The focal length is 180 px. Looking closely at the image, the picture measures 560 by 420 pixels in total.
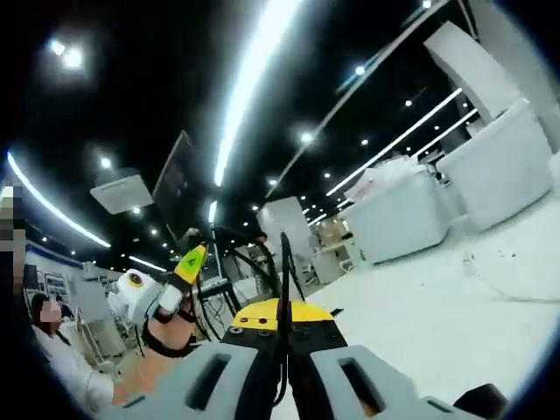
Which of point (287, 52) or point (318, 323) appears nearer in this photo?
point (318, 323)

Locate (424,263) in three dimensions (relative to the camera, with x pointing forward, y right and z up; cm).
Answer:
(41.8, 39.5, -15.7)

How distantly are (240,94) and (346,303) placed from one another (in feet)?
6.69

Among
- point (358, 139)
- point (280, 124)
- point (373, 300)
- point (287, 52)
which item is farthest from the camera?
point (358, 139)

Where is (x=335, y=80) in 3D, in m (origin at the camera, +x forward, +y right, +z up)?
(2.273, 0.708, 1.988)

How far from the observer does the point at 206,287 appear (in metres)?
0.64

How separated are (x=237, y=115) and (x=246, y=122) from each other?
0.71 m

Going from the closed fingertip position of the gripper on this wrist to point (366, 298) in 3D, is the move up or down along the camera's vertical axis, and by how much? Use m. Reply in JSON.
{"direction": "down", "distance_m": 0.182}

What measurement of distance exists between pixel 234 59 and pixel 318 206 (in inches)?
190.88

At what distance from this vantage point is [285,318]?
9.1 cm

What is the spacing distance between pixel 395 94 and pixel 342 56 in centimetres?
168.5

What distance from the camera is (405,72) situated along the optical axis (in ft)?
7.18

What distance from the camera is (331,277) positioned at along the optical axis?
3713mm

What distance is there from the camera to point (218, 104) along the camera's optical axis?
6.483 feet

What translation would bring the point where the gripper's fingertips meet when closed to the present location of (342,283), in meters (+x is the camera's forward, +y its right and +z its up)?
(0.582, 0.211, -0.250)

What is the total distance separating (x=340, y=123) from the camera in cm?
336.0

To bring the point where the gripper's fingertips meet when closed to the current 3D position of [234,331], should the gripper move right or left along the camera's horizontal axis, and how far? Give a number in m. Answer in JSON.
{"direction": "left", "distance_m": 0.035}

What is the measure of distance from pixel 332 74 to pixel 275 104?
100.5 cm

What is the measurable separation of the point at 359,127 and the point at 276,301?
4.27m

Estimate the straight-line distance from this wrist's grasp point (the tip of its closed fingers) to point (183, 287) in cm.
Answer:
15.0

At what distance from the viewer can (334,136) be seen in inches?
145.35

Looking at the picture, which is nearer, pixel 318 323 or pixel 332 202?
pixel 318 323

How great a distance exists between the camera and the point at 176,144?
0.73 m

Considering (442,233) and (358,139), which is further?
(358,139)

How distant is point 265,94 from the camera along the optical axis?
2236 millimetres

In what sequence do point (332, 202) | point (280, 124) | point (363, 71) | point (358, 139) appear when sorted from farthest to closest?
point (332, 202) > point (358, 139) > point (280, 124) > point (363, 71)

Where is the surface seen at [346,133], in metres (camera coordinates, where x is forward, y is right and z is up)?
(3.718, 1.275, 1.704)
